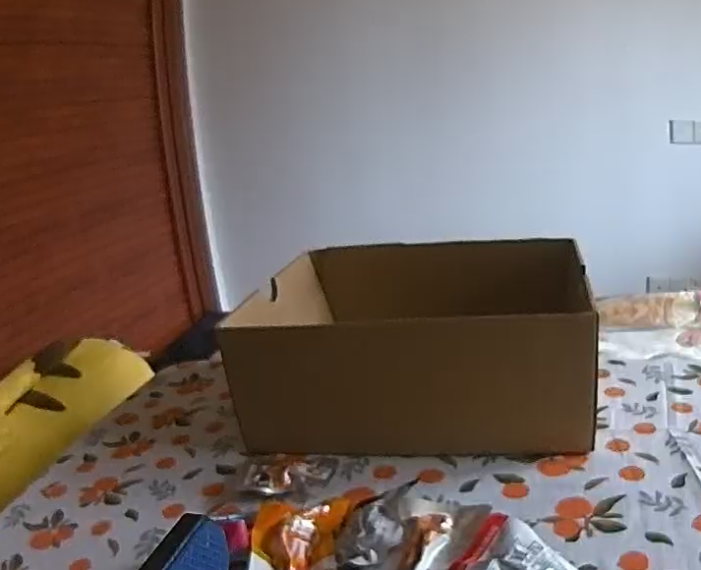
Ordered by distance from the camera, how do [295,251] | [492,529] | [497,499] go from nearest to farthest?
[492,529], [497,499], [295,251]

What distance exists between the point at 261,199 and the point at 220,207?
0.199 m

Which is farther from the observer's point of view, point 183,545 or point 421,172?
point 421,172

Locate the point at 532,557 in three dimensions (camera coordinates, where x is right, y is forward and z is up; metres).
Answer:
(0.097, 0.300, -0.151)

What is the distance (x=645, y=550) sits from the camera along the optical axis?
0.324 meters

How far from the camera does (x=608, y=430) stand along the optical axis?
1.529 feet

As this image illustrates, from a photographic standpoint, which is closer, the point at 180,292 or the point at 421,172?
the point at 180,292

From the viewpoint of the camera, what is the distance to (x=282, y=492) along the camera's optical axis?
452 mm

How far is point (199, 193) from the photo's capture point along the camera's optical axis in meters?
2.501

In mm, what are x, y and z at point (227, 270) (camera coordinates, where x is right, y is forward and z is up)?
(-539, 2614, 68)

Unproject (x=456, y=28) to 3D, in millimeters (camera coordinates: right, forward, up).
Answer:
(346, 2043, 937)

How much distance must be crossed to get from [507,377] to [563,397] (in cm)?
4.6

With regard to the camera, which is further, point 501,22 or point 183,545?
point 501,22

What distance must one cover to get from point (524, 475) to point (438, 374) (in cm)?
10.2

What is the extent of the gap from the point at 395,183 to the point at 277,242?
55.8cm

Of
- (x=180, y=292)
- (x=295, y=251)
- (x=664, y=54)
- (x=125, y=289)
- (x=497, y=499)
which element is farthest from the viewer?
(x=295, y=251)

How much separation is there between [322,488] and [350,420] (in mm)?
61

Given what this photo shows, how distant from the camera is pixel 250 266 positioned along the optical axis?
2.576m

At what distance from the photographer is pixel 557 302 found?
0.630 meters

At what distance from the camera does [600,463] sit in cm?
42.5

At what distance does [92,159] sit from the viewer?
3.773 feet

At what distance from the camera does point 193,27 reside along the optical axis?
233.8 cm

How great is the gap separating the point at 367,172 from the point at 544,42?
81.8cm
